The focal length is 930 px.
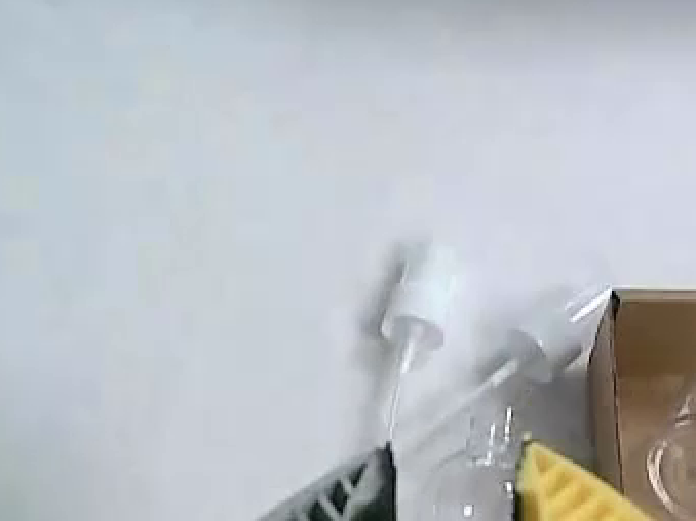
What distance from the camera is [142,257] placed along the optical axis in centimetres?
33.7

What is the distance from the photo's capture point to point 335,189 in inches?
13.70

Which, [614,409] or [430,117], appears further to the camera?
[430,117]

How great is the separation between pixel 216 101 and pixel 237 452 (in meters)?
0.138

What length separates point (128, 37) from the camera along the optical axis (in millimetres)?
380

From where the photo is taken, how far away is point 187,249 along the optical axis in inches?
13.30

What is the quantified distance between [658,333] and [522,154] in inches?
3.87

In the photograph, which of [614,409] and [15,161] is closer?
[614,409]

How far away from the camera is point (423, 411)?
0.309 metres

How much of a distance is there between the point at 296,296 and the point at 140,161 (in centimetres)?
8.0

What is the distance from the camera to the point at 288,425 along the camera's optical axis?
308mm

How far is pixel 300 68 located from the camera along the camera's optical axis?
373 mm

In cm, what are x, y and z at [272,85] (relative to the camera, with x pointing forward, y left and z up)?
(37.0, 2.9, 6.8)

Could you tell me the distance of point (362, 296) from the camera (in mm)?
328

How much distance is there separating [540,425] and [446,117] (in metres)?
0.126

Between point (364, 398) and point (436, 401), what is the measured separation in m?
0.024

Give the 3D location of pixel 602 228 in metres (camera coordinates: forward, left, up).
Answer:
(0.339, -0.094, 0.012)

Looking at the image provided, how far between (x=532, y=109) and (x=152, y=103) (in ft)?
0.480

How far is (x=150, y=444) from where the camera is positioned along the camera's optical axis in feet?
1.006

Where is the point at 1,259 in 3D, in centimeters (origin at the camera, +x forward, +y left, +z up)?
(33.7, 11.9, 0.0)
